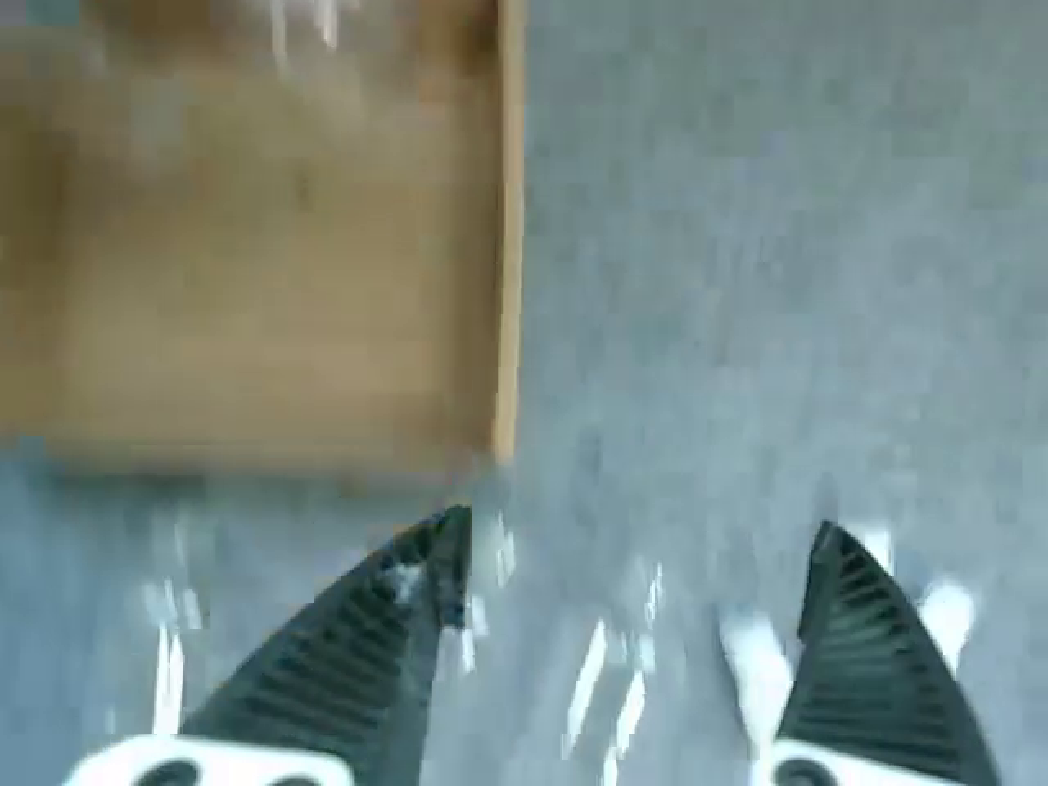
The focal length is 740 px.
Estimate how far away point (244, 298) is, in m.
0.24
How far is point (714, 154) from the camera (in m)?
0.25
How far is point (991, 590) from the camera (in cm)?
25.3
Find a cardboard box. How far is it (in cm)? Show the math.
Pixel: (259, 261)
Endpoints: (262, 53), (262, 469)
Span in the image = 469 - 53 = 416 px
Real span: about 13.5 cm
Distance = focal length * real span / span in the image = 740 * 13.5 / 416 = 24.0 cm
